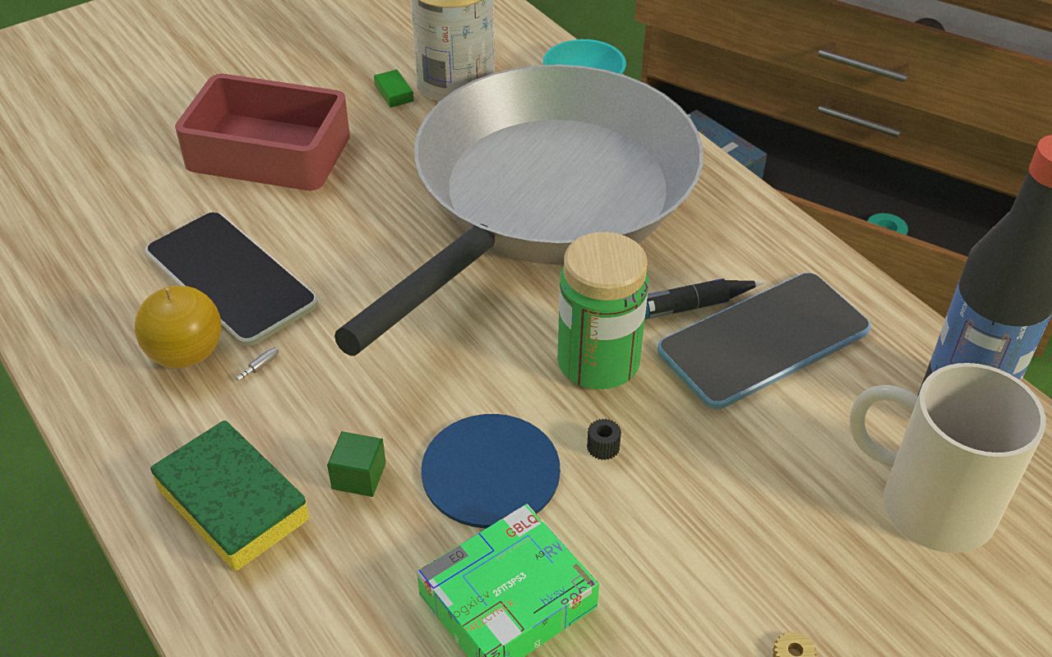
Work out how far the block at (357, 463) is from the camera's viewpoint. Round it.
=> 79 cm
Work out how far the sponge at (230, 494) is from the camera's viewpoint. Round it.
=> 78 cm
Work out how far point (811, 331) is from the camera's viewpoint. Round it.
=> 90 cm
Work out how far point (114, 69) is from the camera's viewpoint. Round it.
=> 115 cm
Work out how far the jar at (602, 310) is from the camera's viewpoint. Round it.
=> 81 cm
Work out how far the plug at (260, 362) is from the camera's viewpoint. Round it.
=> 88 cm
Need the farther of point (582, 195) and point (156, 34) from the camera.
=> point (156, 34)
